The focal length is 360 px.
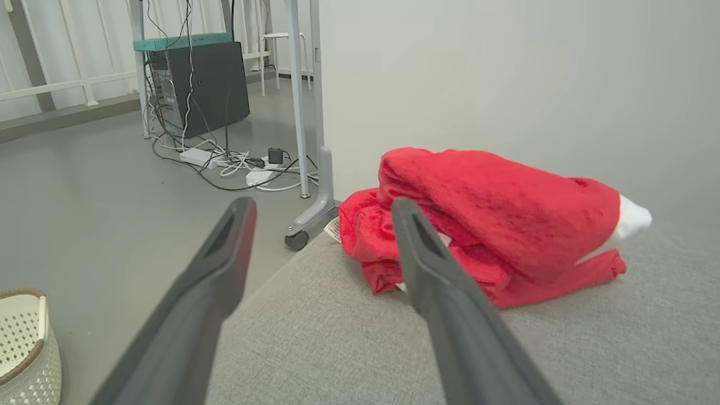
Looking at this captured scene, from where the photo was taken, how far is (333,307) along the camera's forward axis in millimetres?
308

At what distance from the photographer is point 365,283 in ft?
1.089

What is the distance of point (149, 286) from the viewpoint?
93.0cm

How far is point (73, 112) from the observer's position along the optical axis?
2.224m

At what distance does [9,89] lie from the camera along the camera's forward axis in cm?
195.6

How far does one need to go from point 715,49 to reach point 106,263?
1.449 metres

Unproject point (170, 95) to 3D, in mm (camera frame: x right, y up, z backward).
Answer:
(-990, 559, -1773)

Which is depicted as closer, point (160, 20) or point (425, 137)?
point (425, 137)

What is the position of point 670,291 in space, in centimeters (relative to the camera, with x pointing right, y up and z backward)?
(25.4, -7.3, -30.4)

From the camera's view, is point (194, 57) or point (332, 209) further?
point (194, 57)

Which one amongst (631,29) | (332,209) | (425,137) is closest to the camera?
(631,29)

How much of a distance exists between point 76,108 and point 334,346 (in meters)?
2.873

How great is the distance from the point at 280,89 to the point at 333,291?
2884 millimetres

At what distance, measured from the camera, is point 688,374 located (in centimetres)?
23.7

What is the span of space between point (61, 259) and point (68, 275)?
0.114m

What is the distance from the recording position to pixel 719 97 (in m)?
0.562

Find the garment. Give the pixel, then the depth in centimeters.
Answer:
[496, 214], 26.0 centimeters

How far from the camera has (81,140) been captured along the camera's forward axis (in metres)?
2.048
